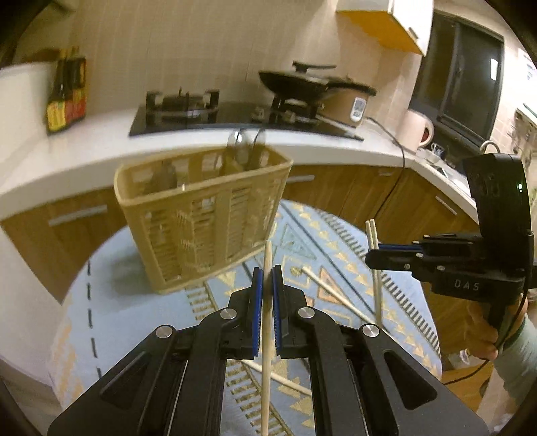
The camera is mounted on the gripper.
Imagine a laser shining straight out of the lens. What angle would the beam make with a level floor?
roughly 40°
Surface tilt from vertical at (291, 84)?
roughly 40°
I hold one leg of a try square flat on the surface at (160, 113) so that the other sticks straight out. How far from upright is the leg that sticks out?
roughly 7°
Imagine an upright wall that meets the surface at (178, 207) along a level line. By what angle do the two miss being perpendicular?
roughly 86°
